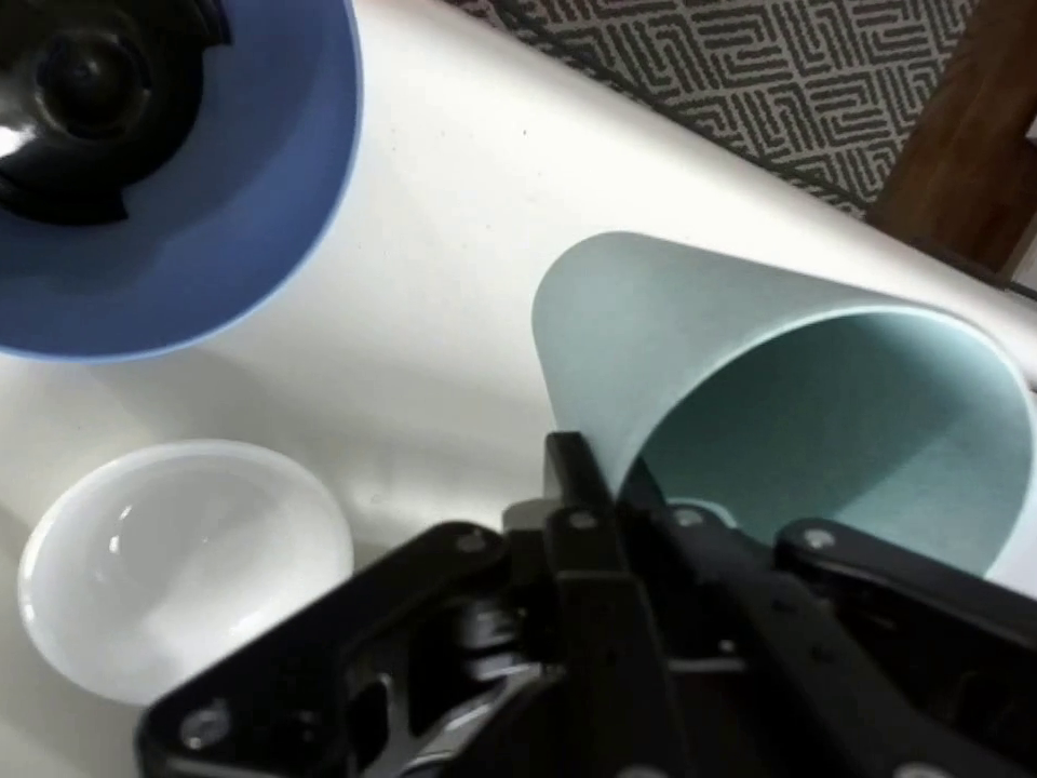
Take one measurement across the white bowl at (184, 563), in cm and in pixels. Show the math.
Actual size: about 13.3 cm
Edges: (32, 643), (307, 470)
Size in pixels = sqrt((307 - 32)^2 + (643 - 470)^2) = 325 px
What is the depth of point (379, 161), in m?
0.333
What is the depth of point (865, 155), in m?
1.649
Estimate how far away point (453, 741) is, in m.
0.116
